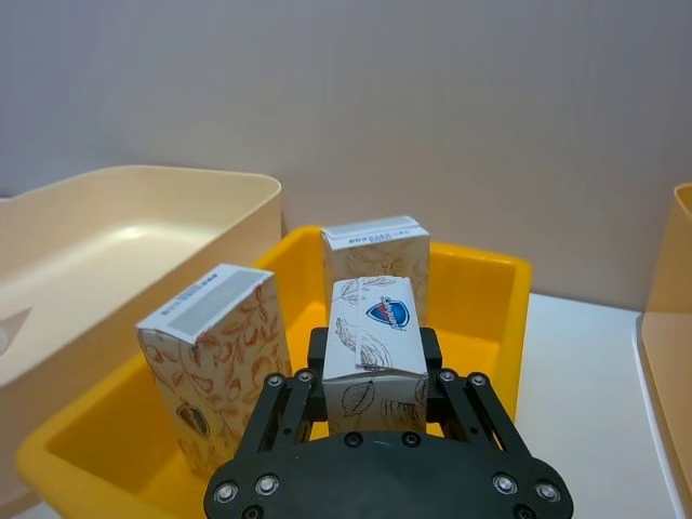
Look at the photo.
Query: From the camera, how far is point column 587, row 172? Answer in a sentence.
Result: Point column 587, row 172 lies at roughly 32.5 cm from the camera.
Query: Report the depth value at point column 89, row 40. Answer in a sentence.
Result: In this image, the depth of point column 89, row 40 is roughly 45.9 cm.
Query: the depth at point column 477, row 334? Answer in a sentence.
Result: Point column 477, row 334 appears at a camera distance of 31.6 cm.
